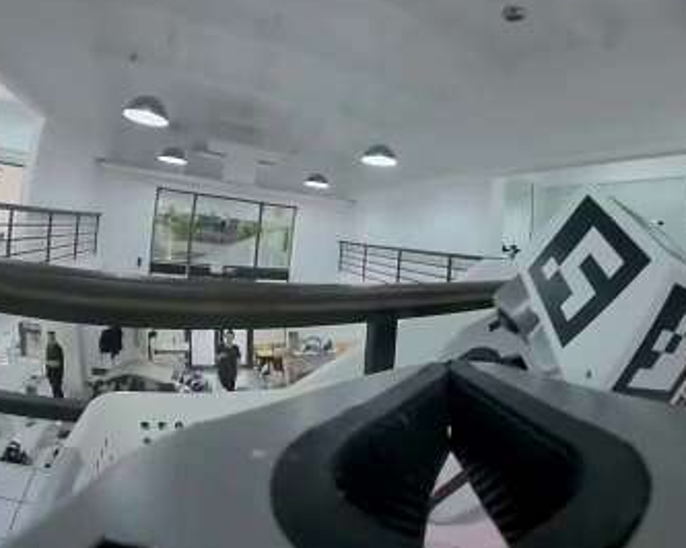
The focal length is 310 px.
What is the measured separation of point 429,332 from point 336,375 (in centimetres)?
97.5

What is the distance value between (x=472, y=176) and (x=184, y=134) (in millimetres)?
5696

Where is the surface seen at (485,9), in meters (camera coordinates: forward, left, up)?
(2.180, -1.288, 2.662)

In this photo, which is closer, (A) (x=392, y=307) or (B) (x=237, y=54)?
(A) (x=392, y=307)

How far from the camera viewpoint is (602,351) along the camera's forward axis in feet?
0.33

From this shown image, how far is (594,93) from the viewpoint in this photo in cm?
218.1

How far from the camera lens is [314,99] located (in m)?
4.86

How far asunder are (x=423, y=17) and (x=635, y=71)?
2.39m

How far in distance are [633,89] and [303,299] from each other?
11.669ft

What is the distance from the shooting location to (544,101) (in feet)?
8.95

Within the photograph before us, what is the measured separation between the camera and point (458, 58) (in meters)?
3.15

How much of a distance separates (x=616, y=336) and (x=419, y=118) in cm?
557.1

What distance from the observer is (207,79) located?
4.38 m

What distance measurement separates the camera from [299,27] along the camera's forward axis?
3133 mm

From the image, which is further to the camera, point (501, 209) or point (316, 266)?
point (316, 266)

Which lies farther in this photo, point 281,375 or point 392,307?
point 281,375

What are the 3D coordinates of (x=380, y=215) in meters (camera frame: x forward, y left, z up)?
(6.526, -0.755, 1.230)

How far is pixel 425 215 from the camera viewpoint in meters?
5.30

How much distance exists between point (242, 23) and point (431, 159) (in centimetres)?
337.6

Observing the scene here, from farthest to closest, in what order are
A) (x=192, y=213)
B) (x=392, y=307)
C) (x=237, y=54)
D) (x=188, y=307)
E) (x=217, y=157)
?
(x=192, y=213) > (x=217, y=157) > (x=237, y=54) > (x=392, y=307) > (x=188, y=307)

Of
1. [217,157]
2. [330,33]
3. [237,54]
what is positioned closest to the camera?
[330,33]

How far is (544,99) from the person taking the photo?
2.72 meters

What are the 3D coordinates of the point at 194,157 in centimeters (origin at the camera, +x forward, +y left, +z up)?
(614.8, 313.6, 221.9)
